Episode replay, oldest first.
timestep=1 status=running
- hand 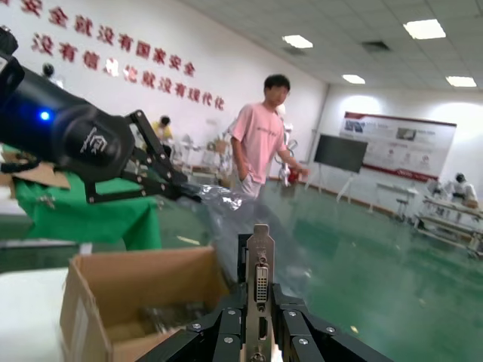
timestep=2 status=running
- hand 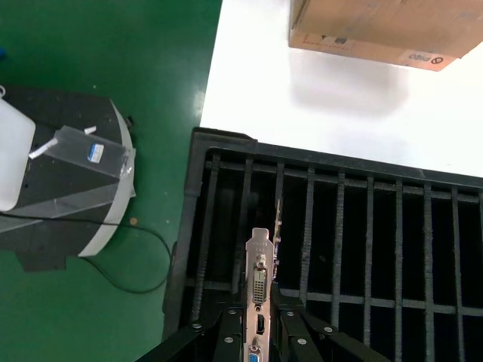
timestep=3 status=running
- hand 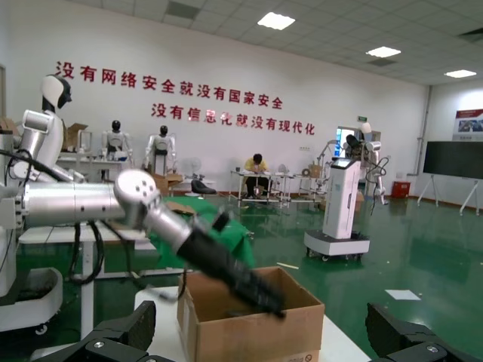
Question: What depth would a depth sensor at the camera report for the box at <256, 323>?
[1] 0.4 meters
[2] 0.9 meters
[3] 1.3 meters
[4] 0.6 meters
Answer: 4

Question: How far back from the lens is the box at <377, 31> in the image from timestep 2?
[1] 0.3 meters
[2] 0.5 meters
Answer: 2

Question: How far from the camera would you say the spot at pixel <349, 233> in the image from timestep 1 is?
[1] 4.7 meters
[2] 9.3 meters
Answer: 1

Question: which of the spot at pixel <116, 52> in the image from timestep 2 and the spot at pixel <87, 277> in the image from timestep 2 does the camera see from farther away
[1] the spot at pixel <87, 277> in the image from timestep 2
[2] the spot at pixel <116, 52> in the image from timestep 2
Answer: 2

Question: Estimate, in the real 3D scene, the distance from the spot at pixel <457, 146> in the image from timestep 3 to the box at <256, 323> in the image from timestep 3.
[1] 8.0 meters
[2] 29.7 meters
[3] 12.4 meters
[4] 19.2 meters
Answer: 1

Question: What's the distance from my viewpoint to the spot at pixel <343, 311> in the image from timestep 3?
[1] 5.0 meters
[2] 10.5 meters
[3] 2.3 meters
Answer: 3

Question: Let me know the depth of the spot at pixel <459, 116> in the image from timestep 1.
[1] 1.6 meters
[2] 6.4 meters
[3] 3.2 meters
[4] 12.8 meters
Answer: 2

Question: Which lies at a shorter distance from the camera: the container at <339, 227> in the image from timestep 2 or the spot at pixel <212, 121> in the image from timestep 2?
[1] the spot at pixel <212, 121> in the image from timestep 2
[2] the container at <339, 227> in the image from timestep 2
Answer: 2

